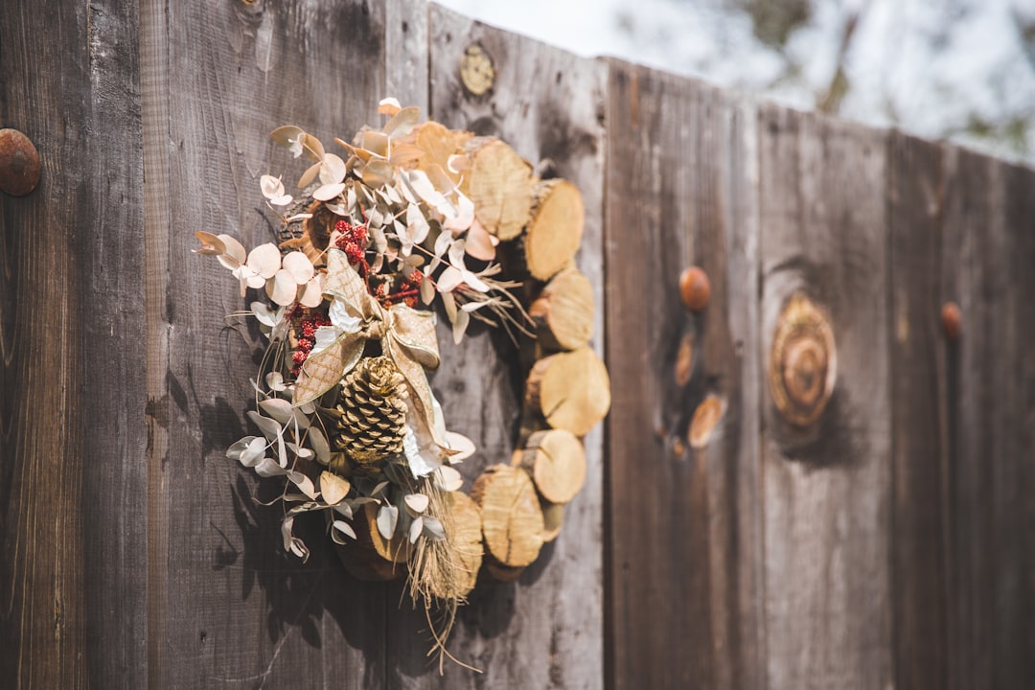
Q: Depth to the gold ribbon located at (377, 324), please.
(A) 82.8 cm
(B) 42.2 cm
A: (A)
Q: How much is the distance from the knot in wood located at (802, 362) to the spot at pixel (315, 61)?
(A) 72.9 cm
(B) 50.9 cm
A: (B)
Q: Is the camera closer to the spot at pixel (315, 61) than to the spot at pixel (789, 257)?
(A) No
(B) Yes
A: (B)
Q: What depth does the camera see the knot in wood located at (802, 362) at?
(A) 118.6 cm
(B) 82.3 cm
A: (A)
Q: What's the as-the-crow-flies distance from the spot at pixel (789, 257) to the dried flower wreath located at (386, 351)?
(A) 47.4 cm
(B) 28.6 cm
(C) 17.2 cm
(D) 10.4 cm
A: (A)
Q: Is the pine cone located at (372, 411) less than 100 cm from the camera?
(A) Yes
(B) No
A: (A)
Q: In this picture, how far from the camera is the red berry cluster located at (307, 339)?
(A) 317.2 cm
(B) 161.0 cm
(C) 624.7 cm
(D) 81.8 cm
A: (D)
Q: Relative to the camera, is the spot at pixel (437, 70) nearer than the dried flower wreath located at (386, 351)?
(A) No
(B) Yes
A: (A)
